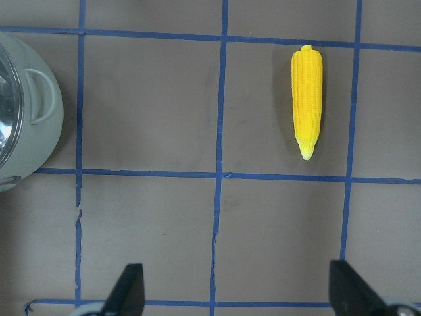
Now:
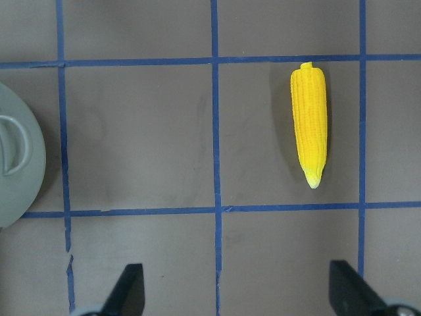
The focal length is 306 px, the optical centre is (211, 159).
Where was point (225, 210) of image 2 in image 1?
[225, 176]
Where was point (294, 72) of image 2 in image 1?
[295, 53]
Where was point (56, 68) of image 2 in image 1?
[76, 36]
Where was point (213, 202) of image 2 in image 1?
[214, 168]
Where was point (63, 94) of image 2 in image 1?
[82, 60]
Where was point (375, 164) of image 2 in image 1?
[363, 143]
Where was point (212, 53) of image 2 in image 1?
[221, 32]
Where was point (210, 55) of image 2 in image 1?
[219, 33]
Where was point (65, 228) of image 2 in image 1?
[76, 185]
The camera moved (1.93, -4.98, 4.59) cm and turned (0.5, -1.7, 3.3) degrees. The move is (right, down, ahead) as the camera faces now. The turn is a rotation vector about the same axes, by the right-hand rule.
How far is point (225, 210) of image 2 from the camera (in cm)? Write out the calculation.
In image 1: (225, 176)
Lens distortion: small
Without the rotation = (225, 176) rotated by (-0.5, 1.7, -3.3) degrees = (235, 178)
Shift in y = 178 - 210 = -32 px
Pixels from centre = 178 - 159 = 19 px
Depth = (focal length · move down - pixels from centre · move ahead) / shift = (306 · (-4.98) - 19 · 4.59) / (-32) = (-1523.88 - 87.21) / (-32) = -1611.09 / (-32) = 50.3 cm
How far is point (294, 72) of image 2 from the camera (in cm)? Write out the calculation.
In image 1: (295, 53)
Lens distortion: small
Without the rotation = (295, 53) rotated by (-0.5, 1.7, -3.3) degrees = (298, 50)
Shift in y = 50 - 72 = -22 px
Pixels from centre = 50 - 159 = -109 px
Depth = (focal length · move down - pixels from centre · move ahead) / shift = (306 · (-4.98) - (-109) · 4.59) / (-22) = (-1523.88 - (-500.31)) / (-22) = -1023.57 / (-22) = 46.5 cm
